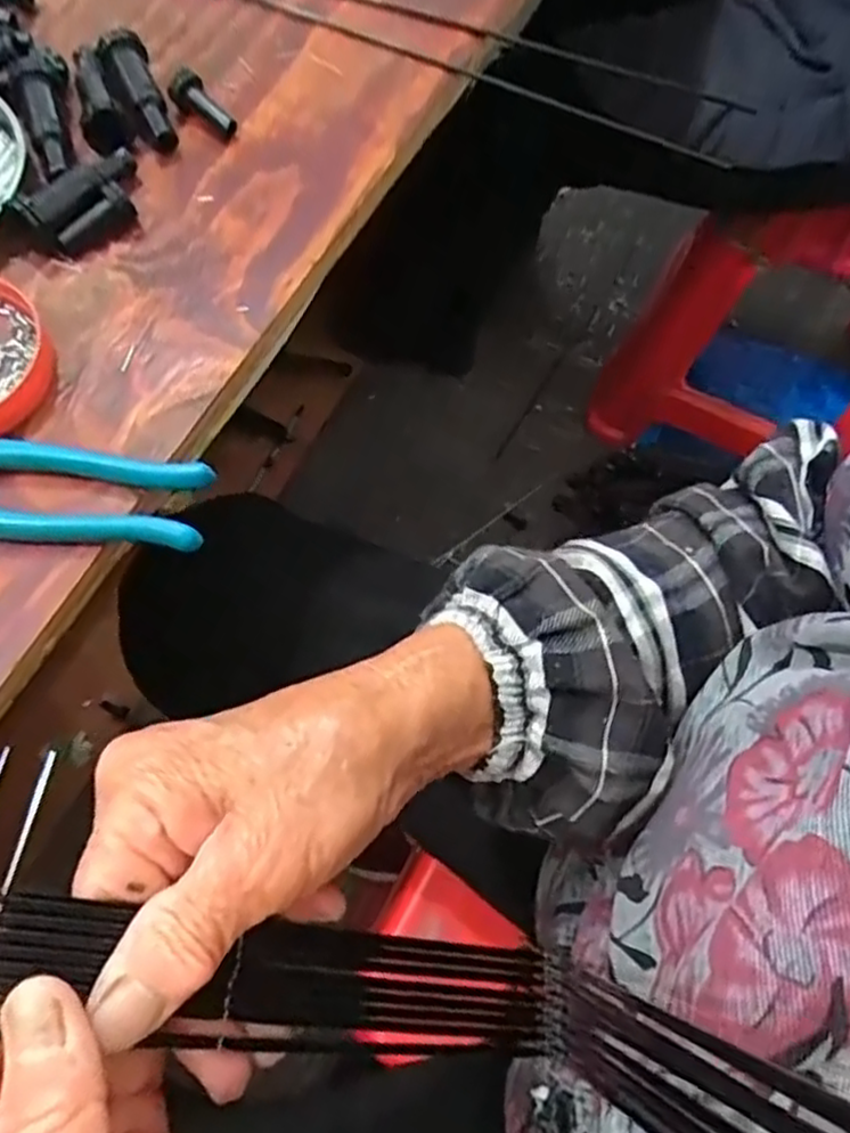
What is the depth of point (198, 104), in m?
0.388
